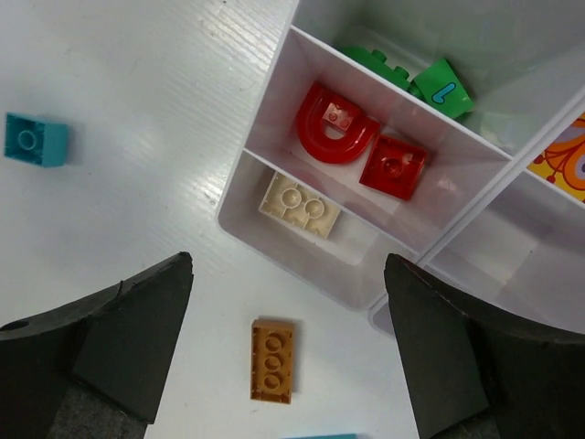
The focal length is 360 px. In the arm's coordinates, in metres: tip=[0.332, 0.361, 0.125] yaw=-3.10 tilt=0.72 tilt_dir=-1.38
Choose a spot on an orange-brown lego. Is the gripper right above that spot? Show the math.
Orange-brown lego: pixel (272, 337)
Spot straight below the gripper: (310, 224)
Gap right in the image ≈ -0.030 m
Gap up in the image ≈ -0.089 m
Image right, in the arm's axes = (cos(yaw), sin(yaw)) = (cos(-3.10), sin(-3.10)) = (-0.999, -0.042)
Image up, in the arm's axes = (-sin(yaw), cos(yaw)) = (0.042, -0.999)
Move = gap right × image right + gap up × image up = -0.030 × (-0.999, -0.042) + (-0.089) × (0.042, -0.999) = (0.026, 0.090) m
New position = tip + move = (0.332, 0.361) + (0.026, 0.090) = (0.358, 0.451) m
Length of the move = √(0.026² + 0.090²) = 0.094 m
Lined up (within 0.02 m)? 0.094 ≥ 0.02, so no
